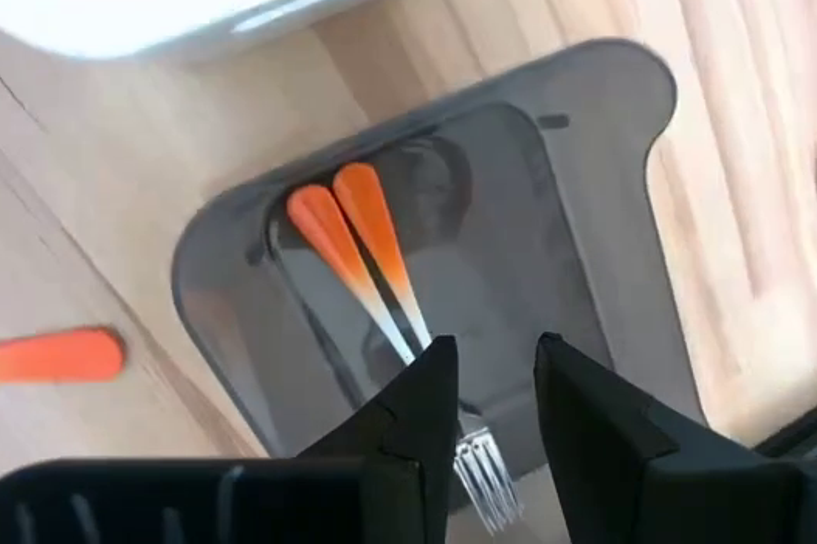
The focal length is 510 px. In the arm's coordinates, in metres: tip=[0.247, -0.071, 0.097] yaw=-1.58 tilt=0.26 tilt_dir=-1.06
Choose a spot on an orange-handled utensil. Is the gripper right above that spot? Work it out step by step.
Orange-handled utensil: pixel (76, 355)
Where the gripper would land: (418, 252)
Gap right in the image: about -0.133 m
Gap up in the image: about -0.034 m
Image right, in the arm's axes = (cos(yaw), sin(yaw)) = (cos(-1.58), sin(-1.58)) = (-0.009, -1.000)
Image up, in the arm's axes = (-sin(yaw), cos(yaw)) = (1.000, -0.009)
Move = gap right * image right + gap up * image up = -0.133 * (-0.009, -1.000) + (-0.034) * (1.000, -0.009) = (-0.033, 0.133) m
New position = tip + move = (0.247, -0.071) + (-0.033, 0.133) = (0.214, 0.062) m
Distance to move = sqrt((-0.033)^2 + 0.133^2) = 0.137 m
Lined up (within 0.02 m)? 0.137 >= 0.02, so no
